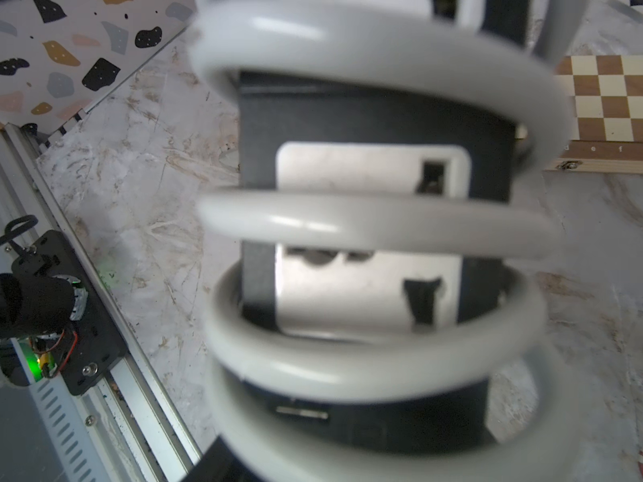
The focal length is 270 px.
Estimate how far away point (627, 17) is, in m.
0.342
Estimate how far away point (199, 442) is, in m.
0.289
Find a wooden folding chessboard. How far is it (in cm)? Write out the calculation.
Location: (639, 126)
Endpoints: (630, 55), (630, 172)
Span in pixels = 172 - 55 = 117 px
Physical span: about 12.4 cm
Depth = focal length * physical span / span in pixels = 270 * 12.4 / 117 = 28.6 cm
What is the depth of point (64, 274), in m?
0.337
